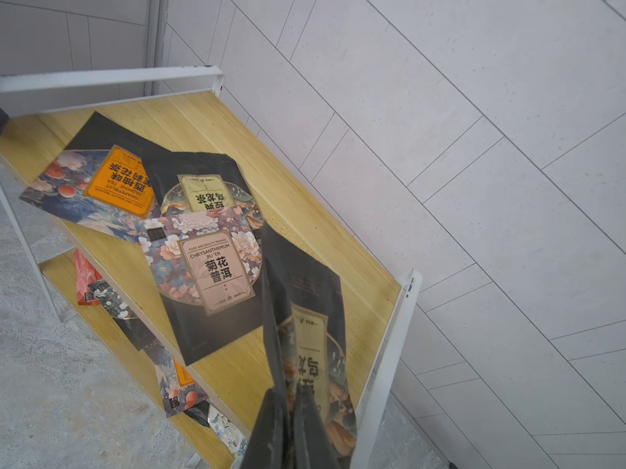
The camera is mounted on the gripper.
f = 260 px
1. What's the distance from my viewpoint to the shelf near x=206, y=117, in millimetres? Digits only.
261
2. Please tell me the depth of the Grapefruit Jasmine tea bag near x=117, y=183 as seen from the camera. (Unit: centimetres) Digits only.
17
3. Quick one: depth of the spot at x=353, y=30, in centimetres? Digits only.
42
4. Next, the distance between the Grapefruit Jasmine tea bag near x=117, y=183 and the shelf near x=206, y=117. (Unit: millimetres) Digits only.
125
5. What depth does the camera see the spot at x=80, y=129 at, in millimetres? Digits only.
178
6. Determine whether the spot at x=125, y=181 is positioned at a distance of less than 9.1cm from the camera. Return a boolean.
False
